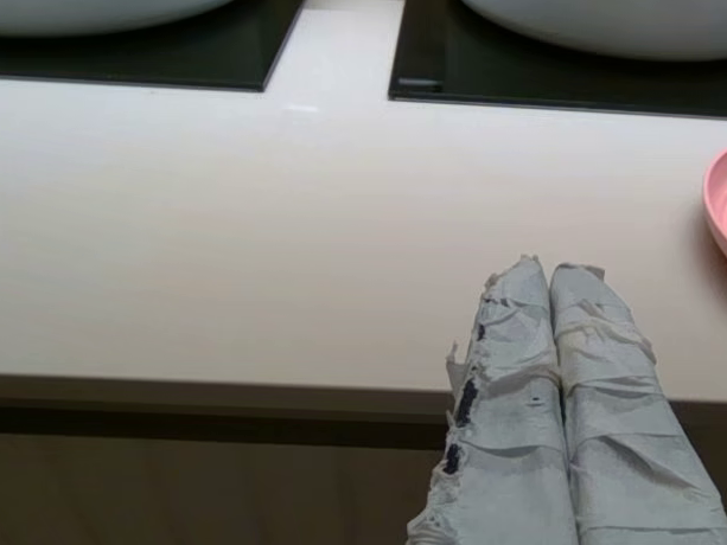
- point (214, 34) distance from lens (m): 0.628
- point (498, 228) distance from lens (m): 0.419
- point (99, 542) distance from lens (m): 0.415
